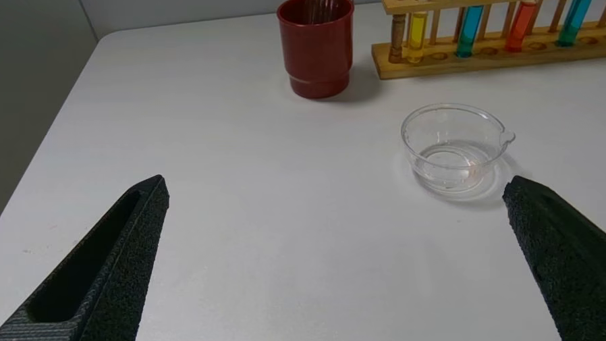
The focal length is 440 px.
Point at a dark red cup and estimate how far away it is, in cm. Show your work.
Position in the image: (316, 44)
Edge pixels: (282, 45), (351, 47)
Size in pixels = √((351 − 282)² + (47 − 45)²) = 69 px
True size ≈ 7.3 cm
Depth = focal length × true size ÷ size in pixels = 440 × 7.3 ÷ 69 = 46.6 cm
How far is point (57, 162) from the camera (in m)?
0.461
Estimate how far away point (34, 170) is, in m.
0.455
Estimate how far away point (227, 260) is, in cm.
34.8
